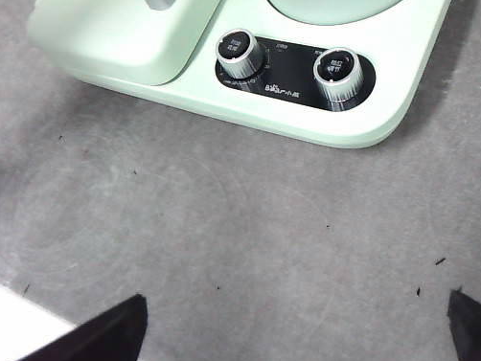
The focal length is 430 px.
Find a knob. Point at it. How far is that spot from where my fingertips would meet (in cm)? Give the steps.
Where the fingertips would meet: pixel (299, 307), depth ≈ 12.3 cm
Knob: pixel (238, 51), depth ≈ 33.1 cm
Forward = object depth − fingertip depth = 33.1 − 12.3 = 20.8 cm
Right of the fingertips ≈ -4.5 cm
Down from the fingertips ≈ -14.6 cm
Straight-line distance = √(forward² + right² + down²) = √(20.8² + (-4.5)² + (-14.6)²) = 25.8 cm
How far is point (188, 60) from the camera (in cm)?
36.6
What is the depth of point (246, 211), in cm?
36.7
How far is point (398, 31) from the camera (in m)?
0.324
